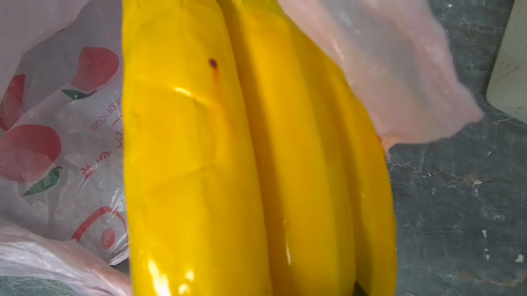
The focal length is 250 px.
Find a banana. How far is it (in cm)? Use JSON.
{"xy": [199, 260], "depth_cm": 5.3}
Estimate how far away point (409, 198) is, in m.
0.28
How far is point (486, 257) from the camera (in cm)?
28.3
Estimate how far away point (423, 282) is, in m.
0.27
